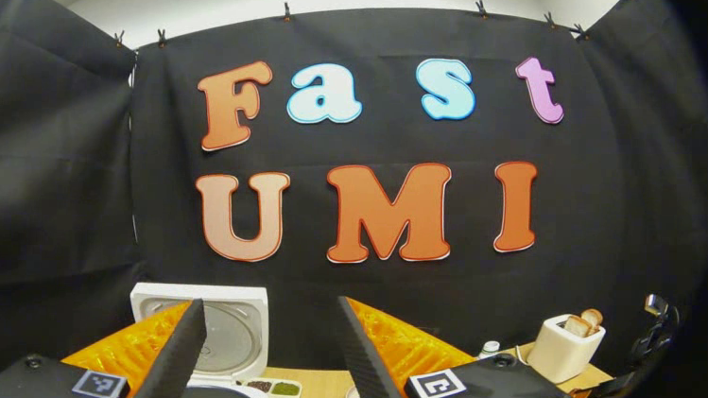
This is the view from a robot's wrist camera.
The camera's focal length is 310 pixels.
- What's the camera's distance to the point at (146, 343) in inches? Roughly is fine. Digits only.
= 3
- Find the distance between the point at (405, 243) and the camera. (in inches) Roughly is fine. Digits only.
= 34
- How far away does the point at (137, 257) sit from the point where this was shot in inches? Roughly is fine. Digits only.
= 34
